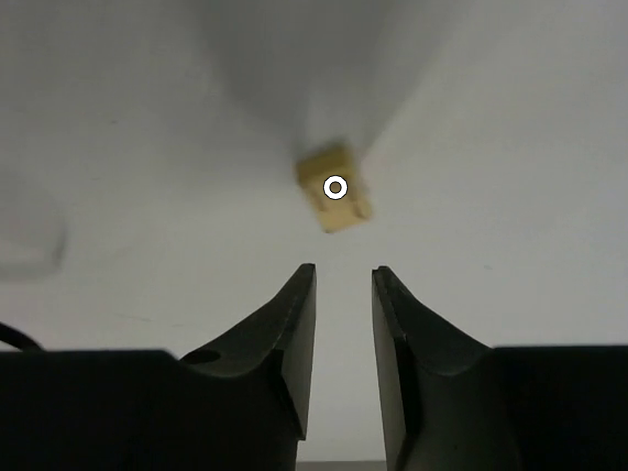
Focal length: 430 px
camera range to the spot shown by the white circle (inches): 6.7
